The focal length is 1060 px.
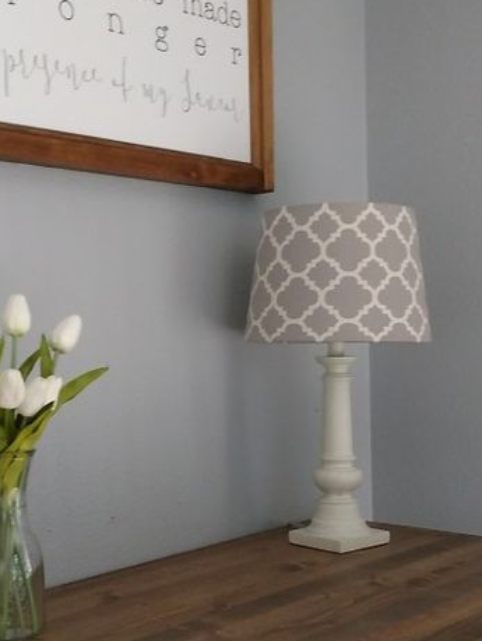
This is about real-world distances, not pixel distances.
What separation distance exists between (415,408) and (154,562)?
0.63m

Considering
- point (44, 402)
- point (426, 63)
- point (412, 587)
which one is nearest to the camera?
point (44, 402)

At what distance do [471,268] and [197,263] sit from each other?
506mm

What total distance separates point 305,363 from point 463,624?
73 centimetres

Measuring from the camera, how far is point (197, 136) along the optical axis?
1550 millimetres

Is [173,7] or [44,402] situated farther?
[173,7]

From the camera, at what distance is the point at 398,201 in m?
1.92

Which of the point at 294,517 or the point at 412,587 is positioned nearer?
the point at 412,587

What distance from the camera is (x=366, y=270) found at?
4.66 feet

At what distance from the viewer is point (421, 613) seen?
45.4 inches

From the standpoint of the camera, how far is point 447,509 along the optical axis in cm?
183

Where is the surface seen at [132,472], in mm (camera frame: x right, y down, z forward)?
(-151, 212, 1456)

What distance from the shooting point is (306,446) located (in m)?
1.78

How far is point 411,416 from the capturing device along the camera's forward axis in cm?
188

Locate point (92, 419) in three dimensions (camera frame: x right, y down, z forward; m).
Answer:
(-0.20, 0.13, 1.41)

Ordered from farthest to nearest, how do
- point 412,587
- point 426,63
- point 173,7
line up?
point 426,63 > point 173,7 > point 412,587

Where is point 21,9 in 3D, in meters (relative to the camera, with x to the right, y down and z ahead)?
(-0.26, -0.37, 1.31)

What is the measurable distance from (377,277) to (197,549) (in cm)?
47

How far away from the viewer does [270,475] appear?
1699mm

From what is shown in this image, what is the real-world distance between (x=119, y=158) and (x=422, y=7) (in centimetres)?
74

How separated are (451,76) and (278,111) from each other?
32 cm

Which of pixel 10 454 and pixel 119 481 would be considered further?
pixel 119 481

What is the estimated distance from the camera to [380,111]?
6.36 feet
